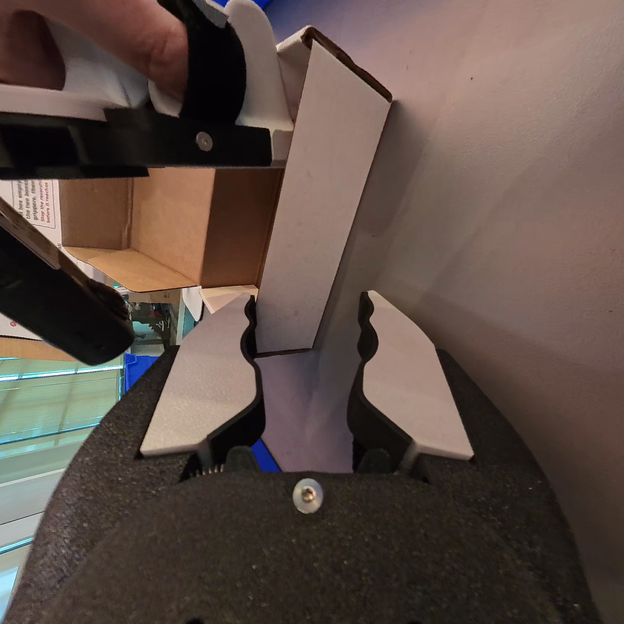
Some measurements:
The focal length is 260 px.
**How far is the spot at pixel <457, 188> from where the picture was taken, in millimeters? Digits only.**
108

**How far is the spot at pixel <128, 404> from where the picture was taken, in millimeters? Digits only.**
70

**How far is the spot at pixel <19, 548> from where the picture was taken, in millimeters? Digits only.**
2219

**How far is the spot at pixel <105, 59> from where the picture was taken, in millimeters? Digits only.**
87

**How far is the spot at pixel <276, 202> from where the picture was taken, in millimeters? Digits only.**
223

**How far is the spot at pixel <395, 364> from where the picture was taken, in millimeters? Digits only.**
84

